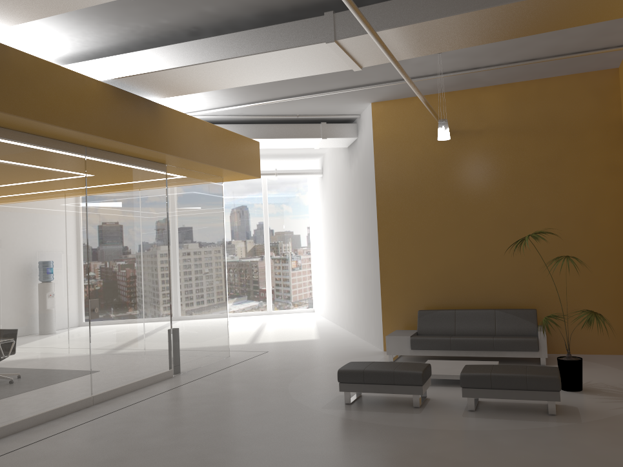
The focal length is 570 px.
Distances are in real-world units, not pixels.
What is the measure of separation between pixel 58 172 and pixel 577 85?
785cm

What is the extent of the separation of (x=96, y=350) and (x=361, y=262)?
5.80 m

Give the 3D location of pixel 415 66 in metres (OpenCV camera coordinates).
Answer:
(1.55, -2.49, 8.49)

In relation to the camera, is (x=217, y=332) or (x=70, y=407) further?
(x=217, y=332)

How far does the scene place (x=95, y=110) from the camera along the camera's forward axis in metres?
6.86

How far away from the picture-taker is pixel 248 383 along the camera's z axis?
8.06m

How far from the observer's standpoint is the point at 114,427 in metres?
6.18

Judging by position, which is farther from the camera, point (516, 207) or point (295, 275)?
point (295, 275)

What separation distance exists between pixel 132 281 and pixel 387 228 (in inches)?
178

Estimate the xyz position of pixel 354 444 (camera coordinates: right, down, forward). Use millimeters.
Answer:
(391, 1936, 5254)

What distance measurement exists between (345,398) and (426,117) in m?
5.45

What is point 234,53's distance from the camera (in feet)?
21.3

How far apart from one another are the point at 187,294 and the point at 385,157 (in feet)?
13.8

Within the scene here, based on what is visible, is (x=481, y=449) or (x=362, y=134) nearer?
(x=481, y=449)

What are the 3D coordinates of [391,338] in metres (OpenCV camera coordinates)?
(1.28, 1.67, 9.14)

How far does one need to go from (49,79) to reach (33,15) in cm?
95

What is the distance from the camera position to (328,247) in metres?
15.3

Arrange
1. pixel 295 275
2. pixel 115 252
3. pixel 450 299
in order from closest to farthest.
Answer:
pixel 115 252
pixel 450 299
pixel 295 275

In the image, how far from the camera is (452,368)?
7.72 meters

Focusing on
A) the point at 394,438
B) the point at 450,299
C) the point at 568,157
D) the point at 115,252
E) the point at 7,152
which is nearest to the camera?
the point at 394,438

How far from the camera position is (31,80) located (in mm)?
6010

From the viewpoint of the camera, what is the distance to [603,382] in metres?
7.15

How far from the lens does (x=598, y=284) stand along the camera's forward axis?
9.00 metres
